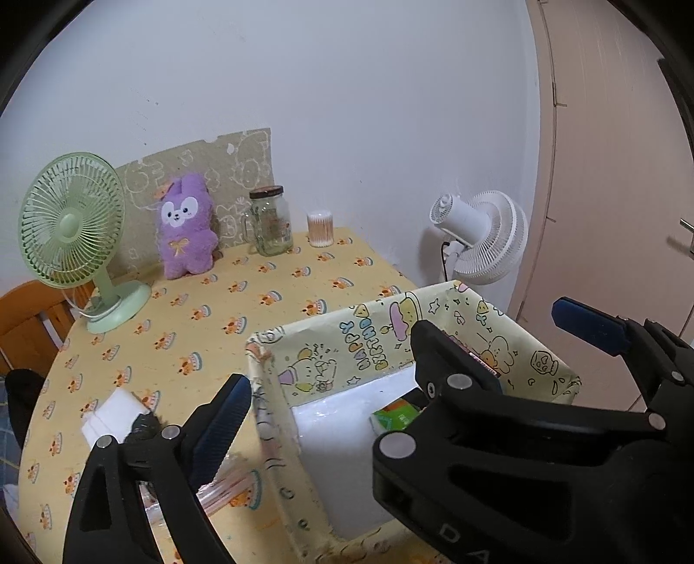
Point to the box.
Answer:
[277, 377]

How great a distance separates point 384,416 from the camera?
0.194 m

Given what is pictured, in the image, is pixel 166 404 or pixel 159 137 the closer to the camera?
pixel 166 404

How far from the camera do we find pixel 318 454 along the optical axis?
0.614 feet

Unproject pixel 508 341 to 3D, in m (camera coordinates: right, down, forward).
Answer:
(0.125, 0.030, 0.183)

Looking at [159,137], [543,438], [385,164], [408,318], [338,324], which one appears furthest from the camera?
[385,164]

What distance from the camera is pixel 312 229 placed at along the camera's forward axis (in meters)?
0.556

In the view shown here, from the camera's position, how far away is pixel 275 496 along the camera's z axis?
0.092 m

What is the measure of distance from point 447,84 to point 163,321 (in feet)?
3.076

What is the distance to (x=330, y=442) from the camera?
19.6 cm

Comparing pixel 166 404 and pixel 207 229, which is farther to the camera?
pixel 207 229

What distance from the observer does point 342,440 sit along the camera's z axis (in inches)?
7.80

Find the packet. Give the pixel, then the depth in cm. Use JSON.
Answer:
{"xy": [392, 418], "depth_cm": 19.1}

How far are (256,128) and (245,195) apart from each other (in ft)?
0.543

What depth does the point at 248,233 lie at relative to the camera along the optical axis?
61.1 cm

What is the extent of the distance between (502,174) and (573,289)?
545 mm

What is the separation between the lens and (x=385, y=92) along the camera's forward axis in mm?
534

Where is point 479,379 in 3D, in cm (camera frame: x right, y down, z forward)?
(3.8, 2.2, 7.0)

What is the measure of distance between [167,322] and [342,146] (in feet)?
1.809
